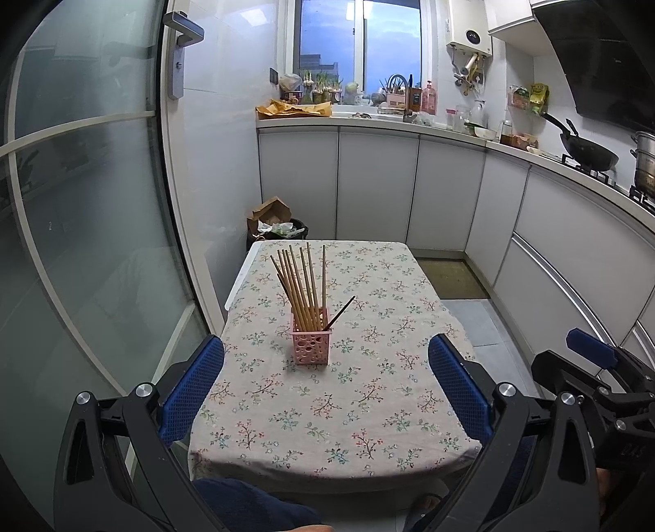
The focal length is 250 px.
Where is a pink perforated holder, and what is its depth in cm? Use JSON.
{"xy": [310, 346], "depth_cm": 47.2}
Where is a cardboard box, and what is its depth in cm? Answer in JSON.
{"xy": [274, 211], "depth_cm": 118.2}
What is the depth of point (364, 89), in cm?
148.5
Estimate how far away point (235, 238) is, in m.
0.968
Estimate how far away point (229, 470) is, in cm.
29.9
